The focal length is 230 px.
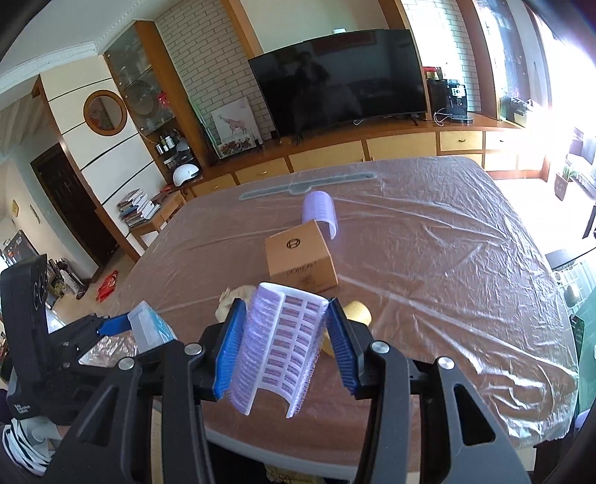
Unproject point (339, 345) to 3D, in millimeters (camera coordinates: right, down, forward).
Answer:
(20, 36, 81)

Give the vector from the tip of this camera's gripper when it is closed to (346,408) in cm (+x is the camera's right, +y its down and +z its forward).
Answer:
(4.2, 7.7, 0.5)

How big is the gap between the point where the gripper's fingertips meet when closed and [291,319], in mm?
35

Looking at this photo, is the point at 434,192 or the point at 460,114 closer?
the point at 434,192

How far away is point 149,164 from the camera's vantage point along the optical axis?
6.245 feet

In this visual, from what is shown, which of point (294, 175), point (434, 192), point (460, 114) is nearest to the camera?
point (434, 192)

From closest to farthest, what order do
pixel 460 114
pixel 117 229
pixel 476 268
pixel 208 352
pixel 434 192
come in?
1. pixel 208 352
2. pixel 476 268
3. pixel 434 192
4. pixel 460 114
5. pixel 117 229

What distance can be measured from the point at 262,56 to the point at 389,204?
5.322 feet

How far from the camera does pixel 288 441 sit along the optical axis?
4.95 inches

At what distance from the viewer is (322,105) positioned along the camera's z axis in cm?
144.5

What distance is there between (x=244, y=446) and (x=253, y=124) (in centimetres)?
217.9

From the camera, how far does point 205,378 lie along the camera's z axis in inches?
2.43

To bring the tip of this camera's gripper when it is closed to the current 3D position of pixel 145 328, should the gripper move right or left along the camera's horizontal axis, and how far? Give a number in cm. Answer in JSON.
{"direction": "left", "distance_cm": 12.0}

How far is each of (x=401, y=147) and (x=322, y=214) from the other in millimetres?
1516

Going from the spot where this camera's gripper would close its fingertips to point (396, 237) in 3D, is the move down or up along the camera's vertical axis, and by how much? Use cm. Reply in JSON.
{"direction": "up", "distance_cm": 5.2}

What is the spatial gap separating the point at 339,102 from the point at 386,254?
5.398 ft

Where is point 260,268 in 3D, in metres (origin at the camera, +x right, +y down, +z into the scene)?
(-0.032, 0.020, 0.273)

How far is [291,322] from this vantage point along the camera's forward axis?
0.095m

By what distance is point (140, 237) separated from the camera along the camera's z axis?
171.6 cm

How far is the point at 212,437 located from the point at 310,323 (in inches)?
5.46

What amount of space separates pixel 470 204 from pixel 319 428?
1.011 feet

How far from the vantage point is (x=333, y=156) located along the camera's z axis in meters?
1.504

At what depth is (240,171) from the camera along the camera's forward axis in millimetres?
1693

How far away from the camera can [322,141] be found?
4.953ft

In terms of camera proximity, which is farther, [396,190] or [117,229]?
[117,229]

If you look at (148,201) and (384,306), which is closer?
(384,306)

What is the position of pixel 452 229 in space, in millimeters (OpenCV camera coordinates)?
(190, -26, 214)
